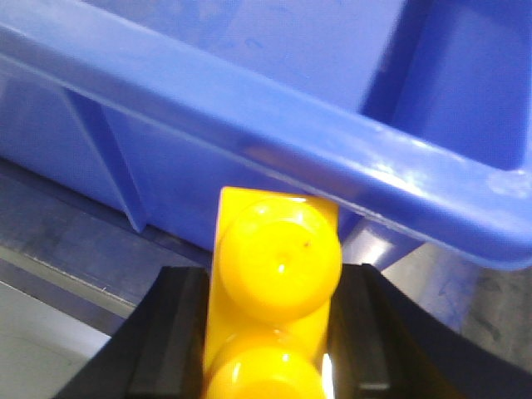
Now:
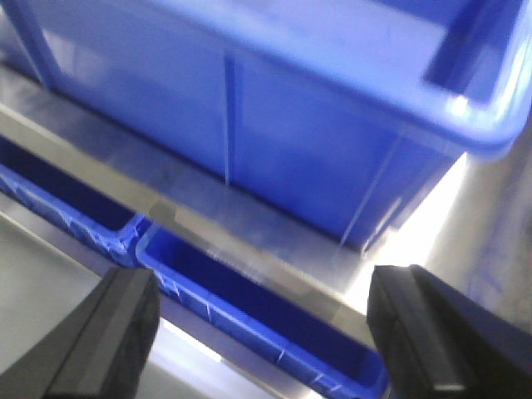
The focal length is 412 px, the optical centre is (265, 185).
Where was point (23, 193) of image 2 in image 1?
out of view
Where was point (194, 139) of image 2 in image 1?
[78, 182]
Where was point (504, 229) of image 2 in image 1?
hidden
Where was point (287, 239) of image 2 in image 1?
hidden
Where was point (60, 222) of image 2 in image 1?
out of view
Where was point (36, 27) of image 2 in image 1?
out of view
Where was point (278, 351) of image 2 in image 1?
hidden
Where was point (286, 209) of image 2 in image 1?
hidden
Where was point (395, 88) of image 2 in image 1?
[343, 154]
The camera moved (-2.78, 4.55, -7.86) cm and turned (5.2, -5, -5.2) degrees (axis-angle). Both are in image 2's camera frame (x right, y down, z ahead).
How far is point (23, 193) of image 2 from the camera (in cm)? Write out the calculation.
In image 1: out of view, so can't triangulate
Depth ≈ 77.4 cm
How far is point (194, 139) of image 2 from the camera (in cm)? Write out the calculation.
In image 1: (78, 182)
Lens distortion: small
Corrected for the turn = (78, 182) rotated by (-5.2, 5, 5.2) degrees = (119, 204)
Shift in x = 119 - 194 = -75 px
Pixels from centre = 119 - 265 = -146 px
Depth = (focal length · move right - pixels from centre · move ahead) / shift = (412 · (-2.78) - (-146) · (-7.86)) / (-75) = (-1145.36 - 1147.56) / (-75) = -2292.92 / (-75) = 30.6 cm
